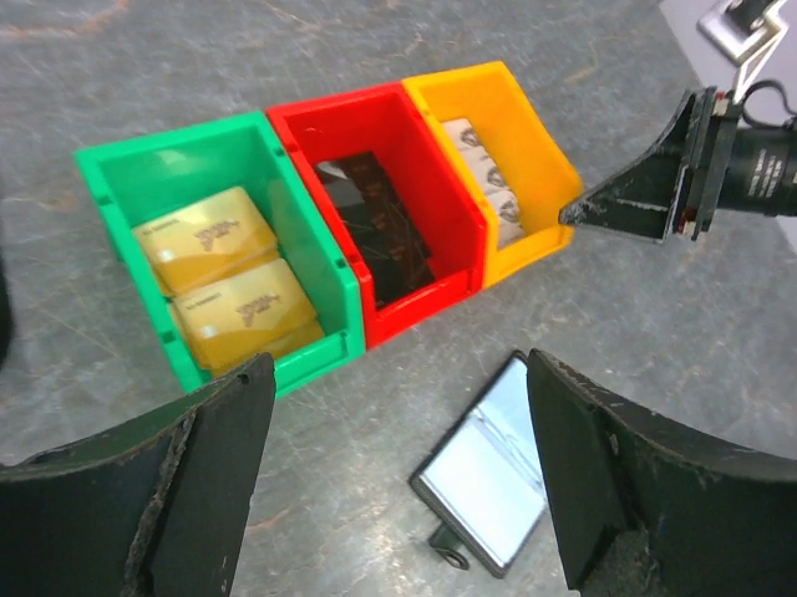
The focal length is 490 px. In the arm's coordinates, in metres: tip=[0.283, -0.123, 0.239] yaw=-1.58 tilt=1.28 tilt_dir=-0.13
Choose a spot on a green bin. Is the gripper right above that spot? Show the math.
Green bin: pixel (147, 177)
Going straight down, the gripper lands at: (288, 442)
Error right in the picture ≈ -0.113 m
Error up in the picture ≈ 0.157 m
Picture right, in the arm's axes = (cos(yaw), sin(yaw)) = (cos(-1.58), sin(-1.58)) = (-0.009, -1.000)
Picture up, in the arm's axes = (-sin(yaw), cos(yaw)) = (1.000, -0.009)
Move = error right * picture right + error up * picture up = -0.113 * (-0.009, -1.000) + 0.157 * (1.000, -0.009) = (0.158, 0.112) m
Goal = tip + move = (0.283, -0.123) + (0.158, 0.112) = (0.441, -0.011) m
Distance to move = sqrt(0.158^2 + 0.112^2) = 0.194 m
Lined up (within 0.02 m)? 0.194 >= 0.02, so no
